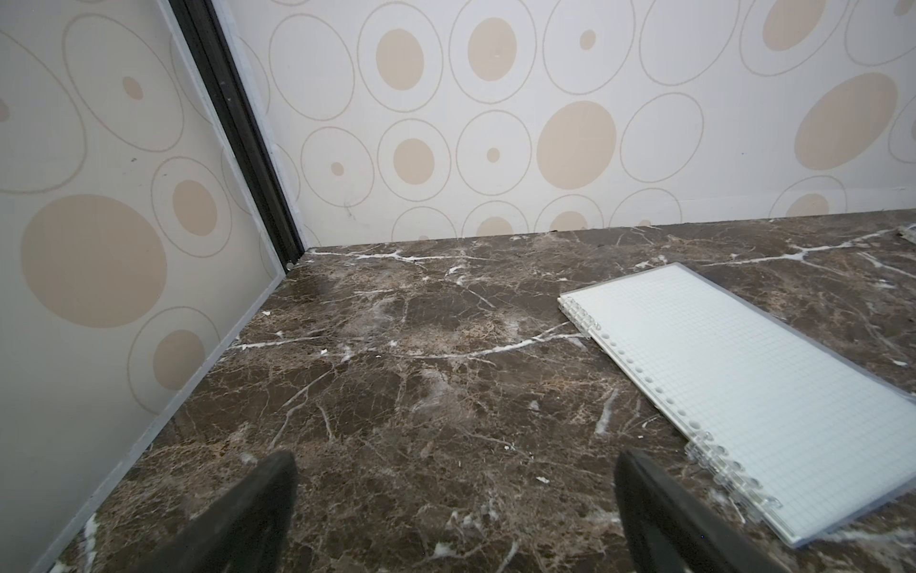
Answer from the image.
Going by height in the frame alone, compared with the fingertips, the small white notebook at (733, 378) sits higher.
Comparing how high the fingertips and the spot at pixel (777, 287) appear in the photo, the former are lower.
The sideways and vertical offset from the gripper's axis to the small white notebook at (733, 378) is 0.21 m right and 0.08 m down.
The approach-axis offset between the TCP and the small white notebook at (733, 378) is 0.12 m.
